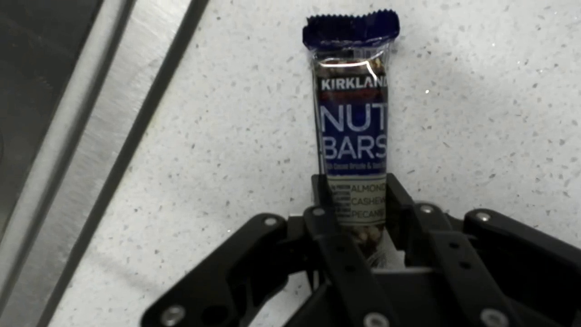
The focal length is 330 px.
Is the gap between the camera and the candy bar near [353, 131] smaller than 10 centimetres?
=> no
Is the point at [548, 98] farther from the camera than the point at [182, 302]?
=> yes
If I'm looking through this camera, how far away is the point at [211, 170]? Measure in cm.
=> 18.2
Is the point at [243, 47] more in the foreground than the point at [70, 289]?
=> yes
